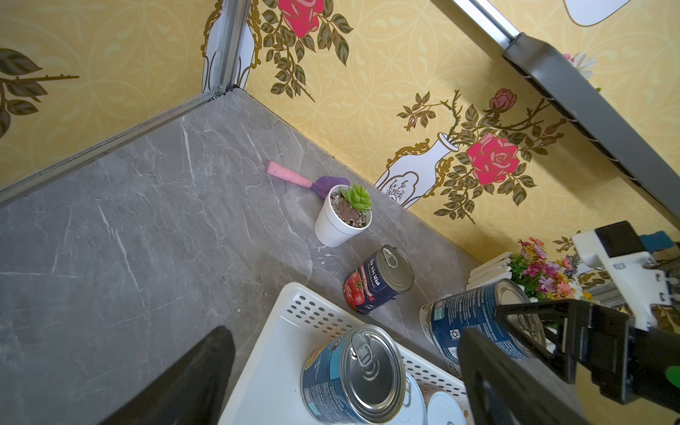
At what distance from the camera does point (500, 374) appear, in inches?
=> 2.8 in.
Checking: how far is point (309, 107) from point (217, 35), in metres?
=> 0.235 m.
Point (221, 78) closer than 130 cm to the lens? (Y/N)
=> Y.
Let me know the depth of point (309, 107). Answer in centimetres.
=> 60.4 cm.
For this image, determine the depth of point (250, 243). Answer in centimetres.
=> 38.7 cm.
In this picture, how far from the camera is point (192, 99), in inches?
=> 21.5 in.
